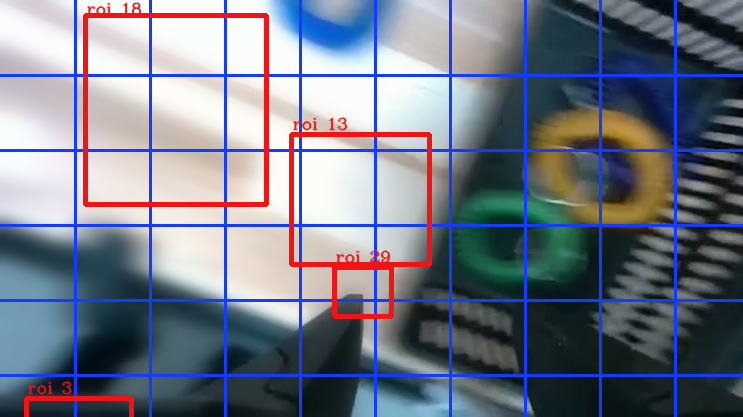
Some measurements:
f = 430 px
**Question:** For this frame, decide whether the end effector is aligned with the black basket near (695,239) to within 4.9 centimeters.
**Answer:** No.

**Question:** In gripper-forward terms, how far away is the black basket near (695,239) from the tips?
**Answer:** Approximately 6.5 centimeters.

